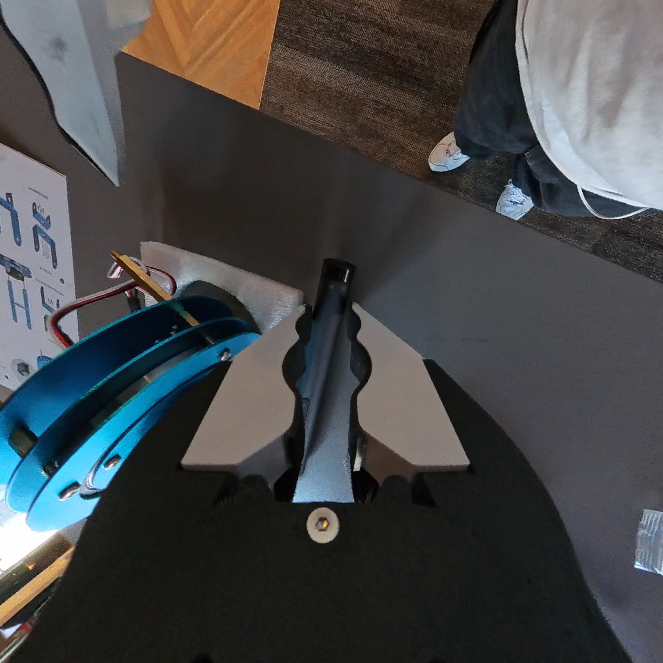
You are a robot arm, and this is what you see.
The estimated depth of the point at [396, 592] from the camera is 4 centimeters.
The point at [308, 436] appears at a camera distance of 19 centimeters.
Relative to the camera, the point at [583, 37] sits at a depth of 20 centimeters.
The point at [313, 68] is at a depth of 111 centimeters.
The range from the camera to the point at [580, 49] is 21 centimeters.
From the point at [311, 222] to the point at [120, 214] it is 15 centimeters.
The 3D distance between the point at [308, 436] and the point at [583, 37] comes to 35 centimeters.
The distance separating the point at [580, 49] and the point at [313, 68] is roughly 125 centimeters.
